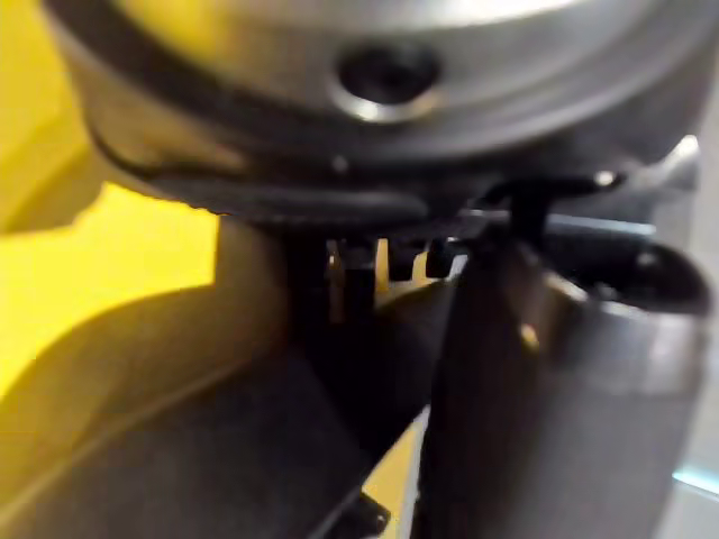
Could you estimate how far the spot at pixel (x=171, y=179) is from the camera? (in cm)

It's about 6.2 centimeters away.

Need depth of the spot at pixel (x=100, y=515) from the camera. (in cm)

5.9 centimeters, roughly.

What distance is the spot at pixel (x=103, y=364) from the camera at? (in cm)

About 7.1 centimeters.

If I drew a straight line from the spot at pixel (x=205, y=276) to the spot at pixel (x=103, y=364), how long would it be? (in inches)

Looks like 1.1 inches.

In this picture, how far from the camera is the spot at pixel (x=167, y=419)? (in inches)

Roughly 2.9 inches from the viewpoint.

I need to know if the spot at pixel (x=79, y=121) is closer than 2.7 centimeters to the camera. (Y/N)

N.

